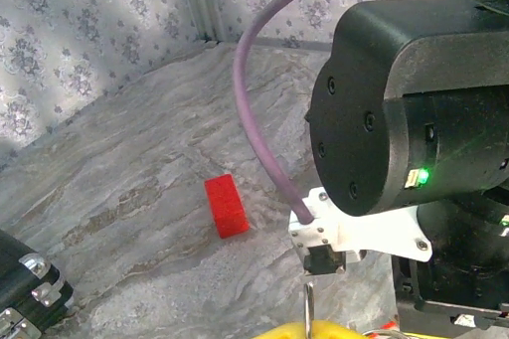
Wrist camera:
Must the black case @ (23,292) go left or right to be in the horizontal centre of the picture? Right.
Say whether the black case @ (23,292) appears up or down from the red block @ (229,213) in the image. Down.
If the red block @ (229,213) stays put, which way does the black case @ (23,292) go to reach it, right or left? Right.
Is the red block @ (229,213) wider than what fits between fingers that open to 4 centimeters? No.
